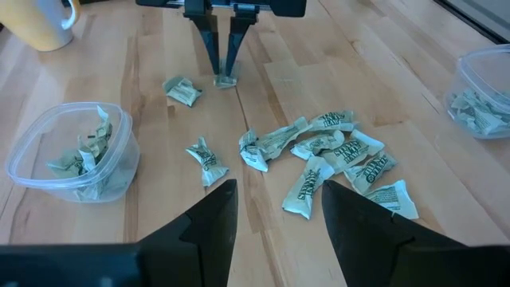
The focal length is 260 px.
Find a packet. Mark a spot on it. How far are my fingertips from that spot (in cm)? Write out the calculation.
Where the fingertips would meet: pixel (281, 191), depth ~ 11.0 cm
Packet: pixel (319, 171), depth ~ 23.7 cm
Ahead = object depth - fingertip depth = 23.7 - 11.0 = 12.7 cm
Right of the fingertips ~ 4.7 cm
Down from the fingertips ~ 0.4 cm
Distance = sqrt(ahead**2 + right**2 + down**2) = sqrt(12.7**2 + 4.7**2 + 0.4**2) = 13.5 cm
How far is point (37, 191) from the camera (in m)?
0.249
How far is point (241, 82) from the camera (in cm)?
32.9
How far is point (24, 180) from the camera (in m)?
0.190
